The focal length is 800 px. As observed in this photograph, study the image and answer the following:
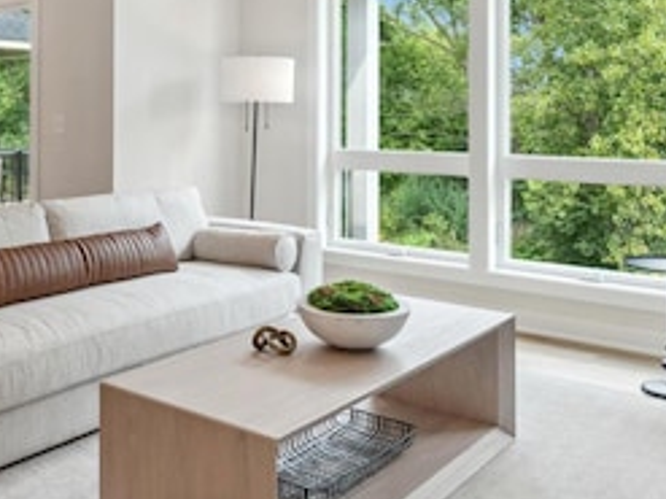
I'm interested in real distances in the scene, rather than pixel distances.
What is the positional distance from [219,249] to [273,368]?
1.76 meters

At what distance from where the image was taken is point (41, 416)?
9.02 ft

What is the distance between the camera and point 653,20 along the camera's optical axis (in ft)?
13.7

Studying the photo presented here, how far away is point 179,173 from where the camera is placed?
4982mm

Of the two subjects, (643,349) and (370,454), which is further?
(643,349)

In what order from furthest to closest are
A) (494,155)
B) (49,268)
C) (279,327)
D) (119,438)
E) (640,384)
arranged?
(494,155) → (640,384) → (49,268) → (279,327) → (119,438)

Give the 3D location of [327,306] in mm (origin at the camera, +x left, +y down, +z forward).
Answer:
(32, 165, 2614)

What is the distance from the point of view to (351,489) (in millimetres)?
2541

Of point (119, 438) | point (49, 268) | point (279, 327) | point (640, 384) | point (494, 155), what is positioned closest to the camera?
point (119, 438)

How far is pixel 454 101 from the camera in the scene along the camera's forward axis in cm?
474

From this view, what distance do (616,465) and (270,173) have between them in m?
2.96

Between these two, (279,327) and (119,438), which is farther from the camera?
(279,327)

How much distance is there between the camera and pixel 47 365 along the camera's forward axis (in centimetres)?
267

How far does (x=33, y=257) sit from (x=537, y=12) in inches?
118

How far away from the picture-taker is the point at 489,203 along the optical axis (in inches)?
183

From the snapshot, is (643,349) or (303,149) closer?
(643,349)

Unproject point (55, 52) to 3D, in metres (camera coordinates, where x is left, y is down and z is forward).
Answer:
(1.73, -1.22, 4.68)

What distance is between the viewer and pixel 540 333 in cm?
462

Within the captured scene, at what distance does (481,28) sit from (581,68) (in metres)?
0.56

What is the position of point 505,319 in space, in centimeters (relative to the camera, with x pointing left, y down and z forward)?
(-60, 23, 307)

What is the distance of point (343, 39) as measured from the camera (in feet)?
16.8

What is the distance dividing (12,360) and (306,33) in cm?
316

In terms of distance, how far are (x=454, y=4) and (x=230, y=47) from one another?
1530 mm
